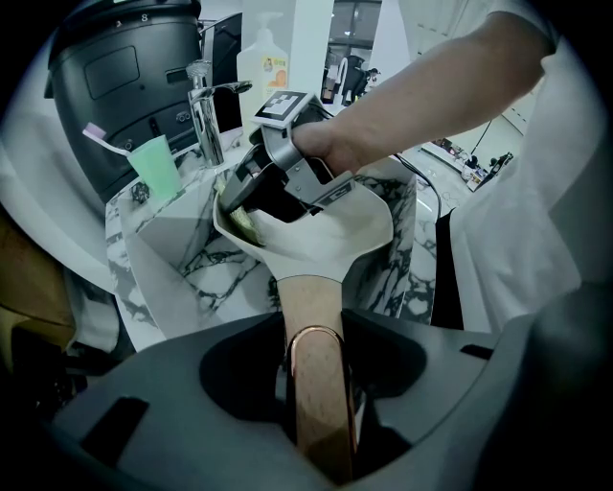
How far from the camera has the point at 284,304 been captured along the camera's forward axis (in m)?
0.101

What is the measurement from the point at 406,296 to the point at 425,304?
0.062 ft

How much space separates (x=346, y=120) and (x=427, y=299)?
0.191 meters

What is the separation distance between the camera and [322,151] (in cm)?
14.4

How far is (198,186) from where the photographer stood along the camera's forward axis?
0.698ft

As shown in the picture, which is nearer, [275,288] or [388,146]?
[388,146]

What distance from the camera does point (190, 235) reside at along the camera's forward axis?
24.0 cm

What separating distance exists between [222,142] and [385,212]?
0.386 meters

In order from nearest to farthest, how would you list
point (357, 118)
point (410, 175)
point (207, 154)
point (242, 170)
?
1. point (357, 118)
2. point (242, 170)
3. point (207, 154)
4. point (410, 175)

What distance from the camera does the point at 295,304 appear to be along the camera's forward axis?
0.101 metres

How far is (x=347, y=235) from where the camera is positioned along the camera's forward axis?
31.9 cm

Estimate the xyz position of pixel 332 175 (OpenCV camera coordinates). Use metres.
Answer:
(0.028, -0.077, 0.155)

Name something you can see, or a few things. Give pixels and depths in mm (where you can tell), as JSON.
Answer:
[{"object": "green cup", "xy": [158, 168]}, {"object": "scrubber", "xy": [232, 217], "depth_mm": 204}]

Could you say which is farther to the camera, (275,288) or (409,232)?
(275,288)

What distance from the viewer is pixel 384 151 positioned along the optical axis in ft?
0.473

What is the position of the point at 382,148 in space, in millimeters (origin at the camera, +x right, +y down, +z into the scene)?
(86, -110, 139)

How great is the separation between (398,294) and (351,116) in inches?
7.25

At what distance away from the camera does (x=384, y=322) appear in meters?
0.061
